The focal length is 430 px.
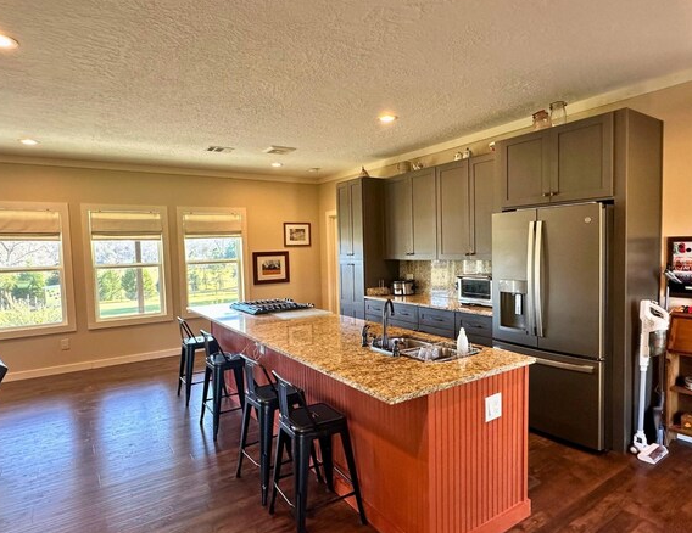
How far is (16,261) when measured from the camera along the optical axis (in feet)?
17.1

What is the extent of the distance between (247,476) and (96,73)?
9.16 feet

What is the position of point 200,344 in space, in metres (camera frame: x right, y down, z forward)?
(-1.36, 0.74, 4.08)

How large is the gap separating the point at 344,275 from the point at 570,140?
345 cm

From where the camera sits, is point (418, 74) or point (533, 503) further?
point (418, 74)

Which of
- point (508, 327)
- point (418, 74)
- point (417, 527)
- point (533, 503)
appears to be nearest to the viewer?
point (417, 527)

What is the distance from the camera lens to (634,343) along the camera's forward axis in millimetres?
2955

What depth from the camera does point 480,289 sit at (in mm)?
4187

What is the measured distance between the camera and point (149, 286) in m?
5.98

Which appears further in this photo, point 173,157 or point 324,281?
point 324,281

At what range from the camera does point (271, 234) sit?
6.86m

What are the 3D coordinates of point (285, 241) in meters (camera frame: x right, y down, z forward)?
(-0.97, -0.40, 6.99)

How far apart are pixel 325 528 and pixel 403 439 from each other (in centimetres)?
73

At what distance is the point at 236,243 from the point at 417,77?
4.31 metres

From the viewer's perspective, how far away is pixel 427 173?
15.7 feet

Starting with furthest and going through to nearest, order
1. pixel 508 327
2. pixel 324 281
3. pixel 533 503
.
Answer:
pixel 324 281, pixel 508 327, pixel 533 503

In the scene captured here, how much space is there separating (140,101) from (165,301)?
10.9ft

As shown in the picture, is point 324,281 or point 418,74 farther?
point 324,281

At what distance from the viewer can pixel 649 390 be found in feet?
10.3

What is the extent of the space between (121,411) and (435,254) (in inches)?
138

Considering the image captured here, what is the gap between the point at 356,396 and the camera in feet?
7.75

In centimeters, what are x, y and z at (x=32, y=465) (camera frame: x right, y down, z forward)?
(-222, 141, 309)

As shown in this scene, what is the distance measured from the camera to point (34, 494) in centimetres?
271
